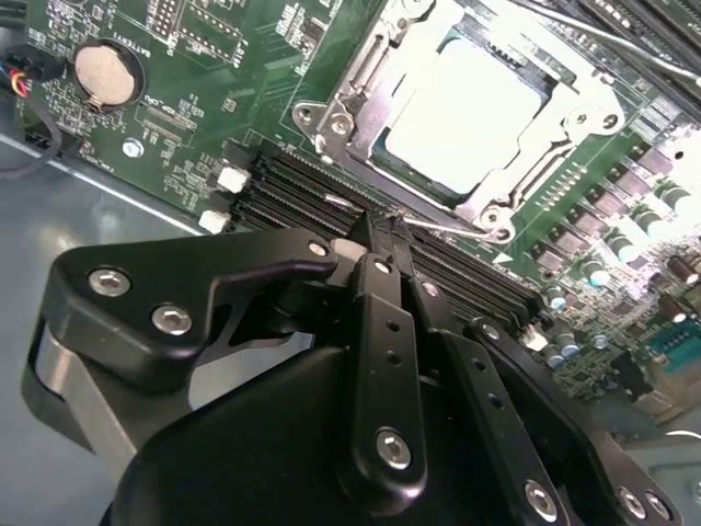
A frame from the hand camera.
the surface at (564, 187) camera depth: 0.17 m.
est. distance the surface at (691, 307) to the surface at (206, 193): 0.21 m.
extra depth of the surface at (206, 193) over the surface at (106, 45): 0.03 m.
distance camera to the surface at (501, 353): 0.11 m.
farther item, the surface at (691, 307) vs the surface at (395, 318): The surface at (691, 307).
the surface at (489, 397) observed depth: 0.08 m.
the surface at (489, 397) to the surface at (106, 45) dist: 0.16 m.
